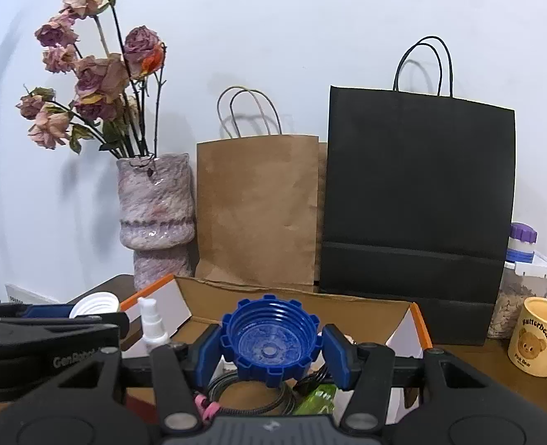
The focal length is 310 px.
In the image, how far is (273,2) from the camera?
0.45 metres

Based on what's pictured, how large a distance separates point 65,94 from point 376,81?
0.73 metres

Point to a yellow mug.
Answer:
(543,338)

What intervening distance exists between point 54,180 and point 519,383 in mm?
1041

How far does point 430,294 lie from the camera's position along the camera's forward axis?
1.186 feet

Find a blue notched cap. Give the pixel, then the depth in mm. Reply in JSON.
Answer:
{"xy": [270, 342], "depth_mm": 143}

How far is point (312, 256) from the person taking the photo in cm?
44.2

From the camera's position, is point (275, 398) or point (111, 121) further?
point (111, 121)

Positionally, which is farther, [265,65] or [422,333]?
[265,65]

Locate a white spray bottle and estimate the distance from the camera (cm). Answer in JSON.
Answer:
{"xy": [153, 326], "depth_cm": 26.9}

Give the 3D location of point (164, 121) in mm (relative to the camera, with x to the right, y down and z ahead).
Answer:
(-210, -201, 550)

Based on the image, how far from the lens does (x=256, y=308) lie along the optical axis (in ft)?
0.50

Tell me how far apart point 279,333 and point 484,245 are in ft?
1.07

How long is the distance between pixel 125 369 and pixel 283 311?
3.57 inches

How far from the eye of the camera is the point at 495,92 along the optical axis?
0.38 m

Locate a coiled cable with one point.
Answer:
(256,402)

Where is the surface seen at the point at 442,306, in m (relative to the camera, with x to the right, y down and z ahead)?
(0.228, 0.106, 0.357)

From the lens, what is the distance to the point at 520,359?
0.901 ft

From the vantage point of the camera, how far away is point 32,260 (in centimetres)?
77.1

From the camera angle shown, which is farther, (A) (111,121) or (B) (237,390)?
(A) (111,121)

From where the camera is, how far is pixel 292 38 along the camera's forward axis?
45.8 cm
